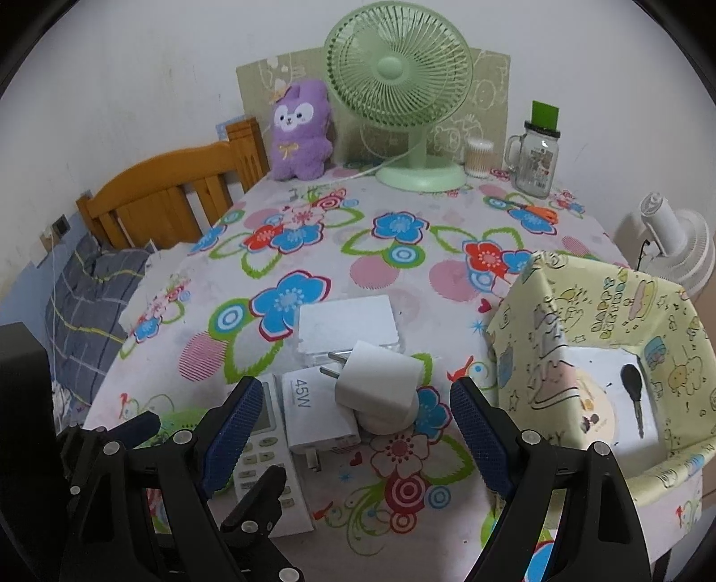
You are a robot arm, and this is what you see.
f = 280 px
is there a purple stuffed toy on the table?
Yes, a purple stuffed toy is sitting at the back of the table.
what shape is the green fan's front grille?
The grille is round.
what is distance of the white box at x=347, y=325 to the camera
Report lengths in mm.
The white box at x=347, y=325 sits about 215 mm away.
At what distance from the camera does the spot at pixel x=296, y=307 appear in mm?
271 mm, roughly.
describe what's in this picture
A gripper reaches over a table with a floral cover that holds chargers, a fan, a plush toy, a glass jar and a patterned bin.
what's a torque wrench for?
It tightens a bolt or nut to a set torque.
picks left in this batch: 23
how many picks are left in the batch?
There are 23 picks left.
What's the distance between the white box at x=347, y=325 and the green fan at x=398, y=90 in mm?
Looks like 322 mm.
